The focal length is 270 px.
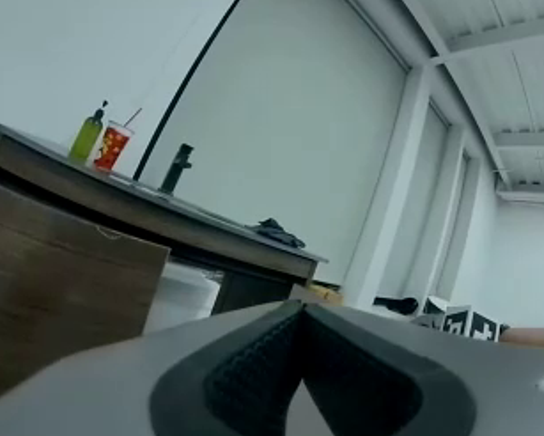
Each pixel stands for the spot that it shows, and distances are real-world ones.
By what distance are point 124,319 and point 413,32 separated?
2675 mm

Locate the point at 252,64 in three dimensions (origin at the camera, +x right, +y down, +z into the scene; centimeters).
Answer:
(-12.1, -82.5, 130.0)

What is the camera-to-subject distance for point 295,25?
1.387 meters

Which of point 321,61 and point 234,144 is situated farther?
point 321,61

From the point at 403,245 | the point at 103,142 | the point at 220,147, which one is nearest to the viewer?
the point at 103,142

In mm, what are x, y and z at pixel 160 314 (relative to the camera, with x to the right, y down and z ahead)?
(-476, 418, 1109)

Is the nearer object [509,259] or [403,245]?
[403,245]

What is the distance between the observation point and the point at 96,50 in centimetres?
82.9

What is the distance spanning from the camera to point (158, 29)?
92.7 centimetres

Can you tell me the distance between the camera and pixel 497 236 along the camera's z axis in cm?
386.1

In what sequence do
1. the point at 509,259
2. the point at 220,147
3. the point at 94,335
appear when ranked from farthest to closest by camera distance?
the point at 509,259, the point at 220,147, the point at 94,335

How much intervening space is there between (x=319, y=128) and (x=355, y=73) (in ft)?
1.934

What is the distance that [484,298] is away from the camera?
375.6 centimetres

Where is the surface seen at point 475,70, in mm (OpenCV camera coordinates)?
(2135, -1505, 2051)

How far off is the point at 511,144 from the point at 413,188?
190.8 cm

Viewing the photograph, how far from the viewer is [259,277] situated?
2.279 feet

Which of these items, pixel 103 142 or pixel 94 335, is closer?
pixel 94 335

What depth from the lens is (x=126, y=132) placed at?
771 mm

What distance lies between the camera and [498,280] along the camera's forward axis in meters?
3.661

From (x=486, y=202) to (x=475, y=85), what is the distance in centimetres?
206.4

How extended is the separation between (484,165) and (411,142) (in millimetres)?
2312

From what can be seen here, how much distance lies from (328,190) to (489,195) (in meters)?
3.633

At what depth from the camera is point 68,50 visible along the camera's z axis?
77.3 centimetres
